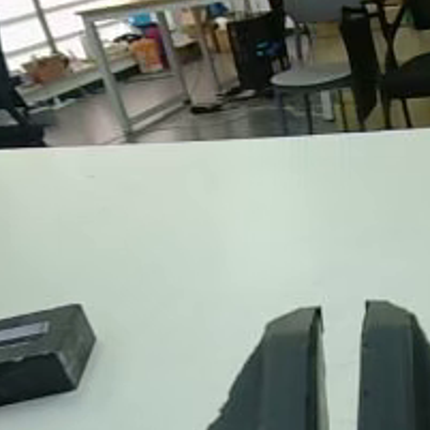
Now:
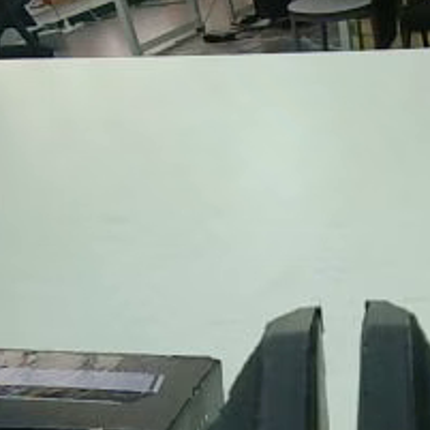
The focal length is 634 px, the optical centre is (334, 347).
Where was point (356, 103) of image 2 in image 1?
[341, 185]
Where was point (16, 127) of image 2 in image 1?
[8, 218]
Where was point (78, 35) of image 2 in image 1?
[68, 110]
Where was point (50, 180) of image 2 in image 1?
[42, 273]
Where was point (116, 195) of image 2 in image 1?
[108, 287]
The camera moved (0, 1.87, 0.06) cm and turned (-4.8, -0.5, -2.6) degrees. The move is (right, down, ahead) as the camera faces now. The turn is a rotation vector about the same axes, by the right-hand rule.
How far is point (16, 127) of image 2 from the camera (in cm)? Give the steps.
Same point in image 1: (8, 218)
Lens distortion: small
Corrected for the turn = (8, 218) rotated by (4.8, 0.5, 2.6) degrees = (15, 147)
Disparity in y = 147 - 127 = 20 px
Pixels from centre = 147 - 347 = -200 px
Depth = (focal length * move down - pixels from centre * move ahead) / disparity = (634 * 1.87 - (-200) * 0.06) / 20 = (1185.58 - (-12)) / 20 = 1197.58 / 20 = 59.9 cm
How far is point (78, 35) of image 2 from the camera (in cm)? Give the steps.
Same point in image 1: (68, 110)
Lens distortion: small
Corrected for the turn = (68, 110) rotated by (4.8, 0.5, 2.6) degrees = (77, 36)
Disparity in x = 77 - 78 = -1 px, too small to triangulate
Estimated depth: about 365.2 cm
